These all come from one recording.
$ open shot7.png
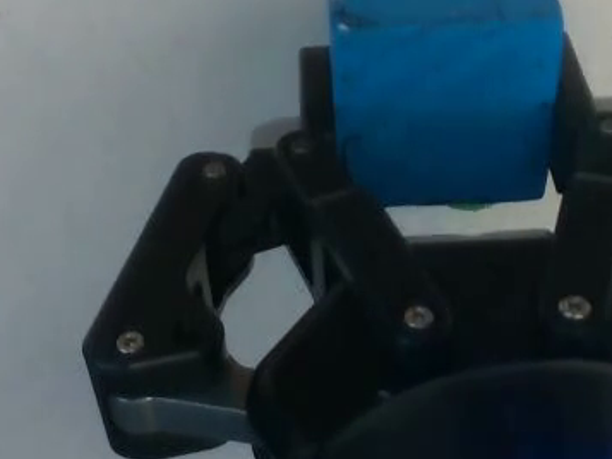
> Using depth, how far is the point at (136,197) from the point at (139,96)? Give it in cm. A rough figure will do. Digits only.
5
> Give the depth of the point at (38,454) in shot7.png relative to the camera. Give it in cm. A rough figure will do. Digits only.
55
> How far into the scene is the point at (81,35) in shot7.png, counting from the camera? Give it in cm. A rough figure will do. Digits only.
39
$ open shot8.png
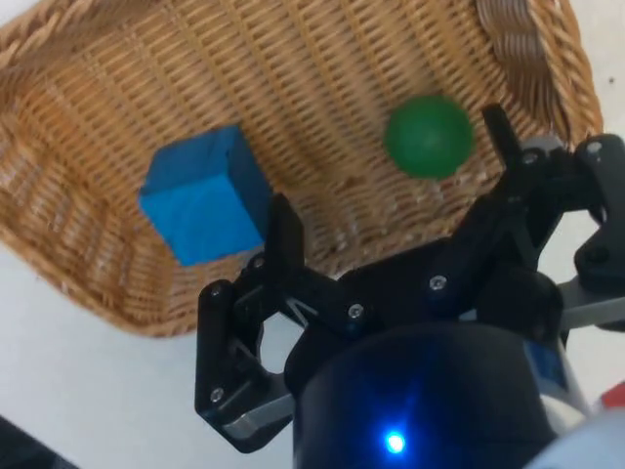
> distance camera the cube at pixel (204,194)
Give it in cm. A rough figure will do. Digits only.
29
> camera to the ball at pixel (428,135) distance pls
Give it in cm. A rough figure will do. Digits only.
29
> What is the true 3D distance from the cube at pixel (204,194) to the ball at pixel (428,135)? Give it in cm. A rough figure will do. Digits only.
11
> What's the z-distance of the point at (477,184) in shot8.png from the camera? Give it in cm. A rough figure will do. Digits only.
31
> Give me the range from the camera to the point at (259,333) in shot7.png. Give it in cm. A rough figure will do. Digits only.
48
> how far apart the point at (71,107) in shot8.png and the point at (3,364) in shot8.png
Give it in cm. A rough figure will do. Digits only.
28
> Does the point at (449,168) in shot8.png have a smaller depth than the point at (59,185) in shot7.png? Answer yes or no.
yes
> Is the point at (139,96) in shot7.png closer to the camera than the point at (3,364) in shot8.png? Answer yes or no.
yes
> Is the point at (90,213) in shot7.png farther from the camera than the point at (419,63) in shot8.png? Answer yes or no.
yes
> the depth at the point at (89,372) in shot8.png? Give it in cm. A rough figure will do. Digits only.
50
